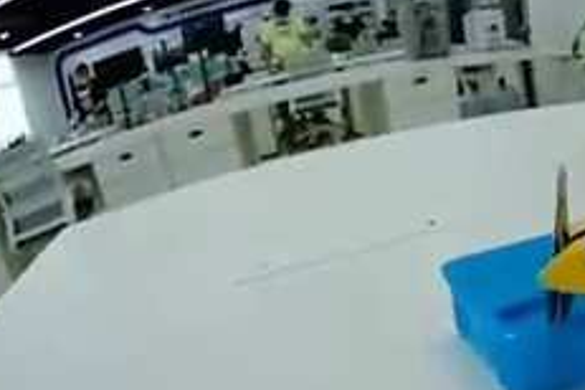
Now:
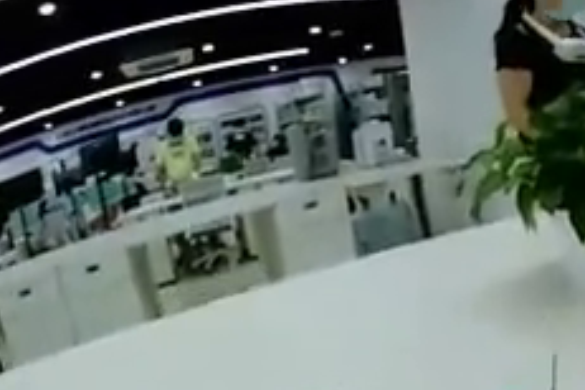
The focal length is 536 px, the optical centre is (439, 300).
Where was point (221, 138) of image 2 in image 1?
[328, 20]
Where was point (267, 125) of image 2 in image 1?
[375, 10]
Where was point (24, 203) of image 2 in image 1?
[123, 81]
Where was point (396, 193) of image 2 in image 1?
[505, 79]
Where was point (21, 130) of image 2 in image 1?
[120, 13]
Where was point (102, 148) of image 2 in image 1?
[205, 28]
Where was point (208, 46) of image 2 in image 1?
out of view
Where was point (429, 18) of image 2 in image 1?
out of view
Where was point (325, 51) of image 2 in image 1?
out of view
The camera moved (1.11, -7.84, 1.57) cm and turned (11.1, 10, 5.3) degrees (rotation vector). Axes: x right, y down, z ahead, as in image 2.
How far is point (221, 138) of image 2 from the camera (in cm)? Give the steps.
Same point in image 1: (328, 20)
Lens distortion: too large to triangulate
Depth by eye ≈ 482.0 cm
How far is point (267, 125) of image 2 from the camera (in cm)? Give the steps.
Same point in image 1: (375, 10)
Lens distortion: too large to triangulate
Depth by eye ≈ 500.7 cm
